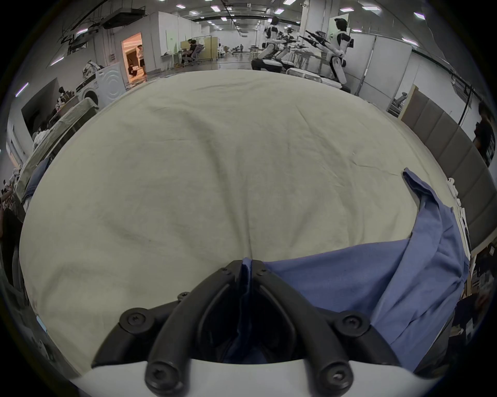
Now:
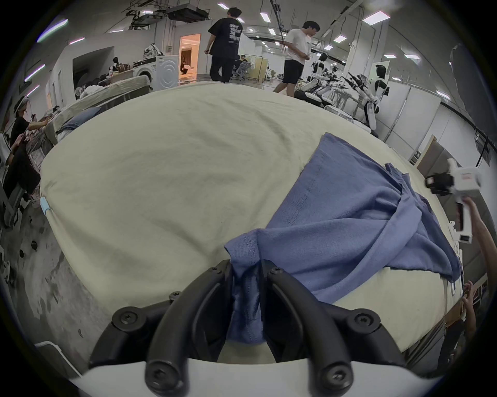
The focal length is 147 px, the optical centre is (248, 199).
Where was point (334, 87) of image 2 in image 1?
[292, 48]
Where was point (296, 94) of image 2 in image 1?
[254, 64]
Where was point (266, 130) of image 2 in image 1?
[194, 153]
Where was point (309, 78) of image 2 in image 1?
[264, 45]
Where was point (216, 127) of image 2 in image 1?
[122, 181]
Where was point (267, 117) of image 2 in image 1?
[200, 118]
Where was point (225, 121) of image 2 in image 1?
[136, 158]
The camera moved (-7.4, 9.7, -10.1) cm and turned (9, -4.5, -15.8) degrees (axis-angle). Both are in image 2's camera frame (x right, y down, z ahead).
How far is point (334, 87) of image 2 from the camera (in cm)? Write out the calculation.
Same point in image 1: (292, 48)
Lens distortion: too large to triangulate
Estimated depth ~ 309.4 cm
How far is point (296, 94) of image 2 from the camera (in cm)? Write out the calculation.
Same point in image 1: (254, 64)
Lens distortion: too large to triangulate
Estimated depth ~ 292.9 cm
